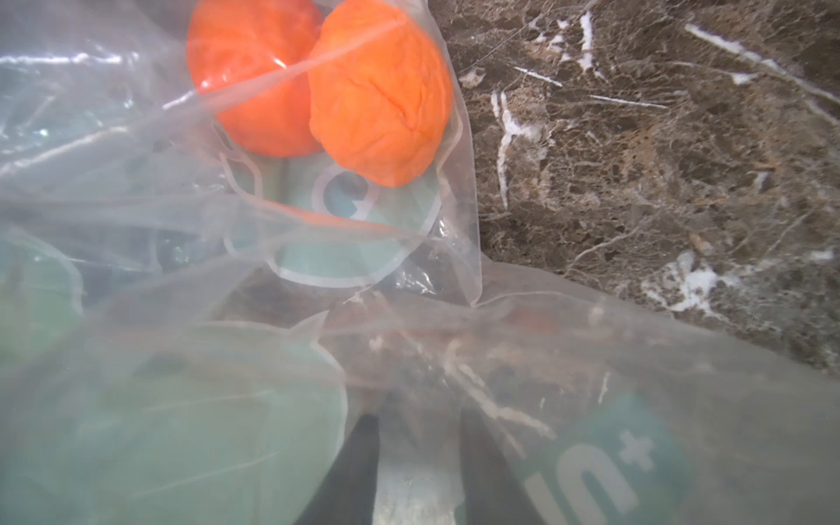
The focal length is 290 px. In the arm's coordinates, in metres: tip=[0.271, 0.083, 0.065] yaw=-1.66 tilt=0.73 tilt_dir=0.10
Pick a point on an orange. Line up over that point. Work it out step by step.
Orange: pixel (380, 90)
Going straight down, the gripper lands at: (437, 399)
Error right in the picture ~ -0.015 m
Error up in the picture ~ 0.114 m
Picture right, in the arm's axes = (cos(yaw), sin(yaw)) = (cos(-1.66), sin(-1.66)) = (-0.089, -0.996)
Picture up, in the arm's axes = (-sin(yaw), cos(yaw)) = (0.996, -0.089)
Move = error right * picture right + error up * picture up = -0.015 * (-0.089, -0.996) + 0.114 * (0.996, -0.089) = (0.115, 0.005) m
Target = tip + move = (0.271, 0.083) + (0.115, 0.005) = (0.386, 0.088) m
Length of the move = sqrt(0.115**2 + 0.005**2) = 0.115 m
Lined up to begin with (within 0.02 m)? 0.115 >= 0.02, so no
